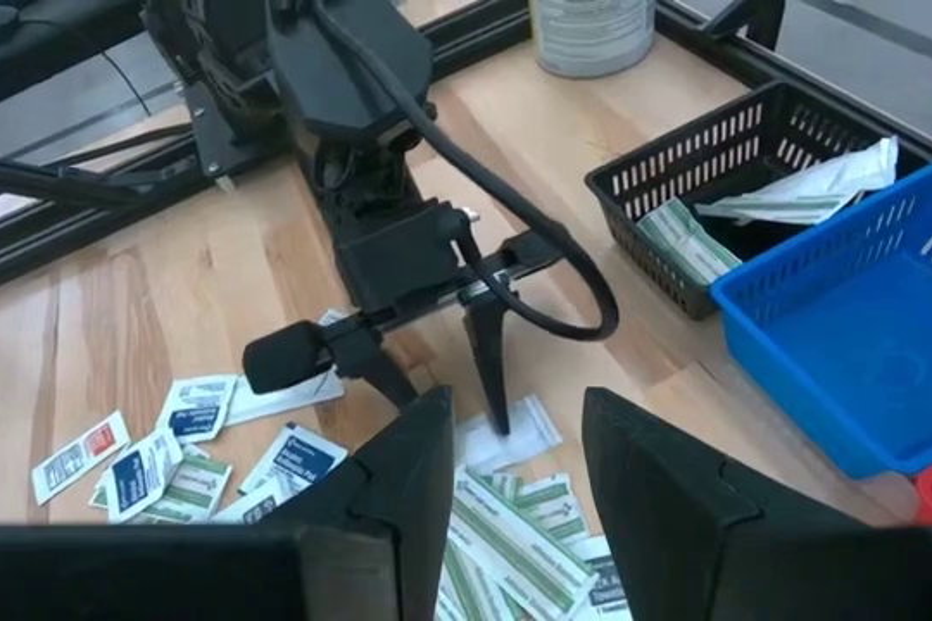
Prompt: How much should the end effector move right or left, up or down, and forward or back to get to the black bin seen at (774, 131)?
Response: It's 196mm right, 37mm up and 298mm forward.

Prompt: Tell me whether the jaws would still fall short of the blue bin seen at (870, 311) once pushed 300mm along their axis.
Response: No

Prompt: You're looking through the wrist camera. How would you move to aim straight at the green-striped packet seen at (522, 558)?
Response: Go 16mm right and 155mm down.

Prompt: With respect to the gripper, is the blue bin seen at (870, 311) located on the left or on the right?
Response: Right!

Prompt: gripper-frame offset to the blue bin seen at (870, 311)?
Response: It's 214mm right, 53mm down and 193mm forward.

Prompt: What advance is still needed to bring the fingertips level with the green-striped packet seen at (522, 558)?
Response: Around 118mm forward.

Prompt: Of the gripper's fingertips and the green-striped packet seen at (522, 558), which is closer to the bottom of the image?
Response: The green-striped packet seen at (522, 558) is nearer the bottom of the image than the gripper's fingertips.

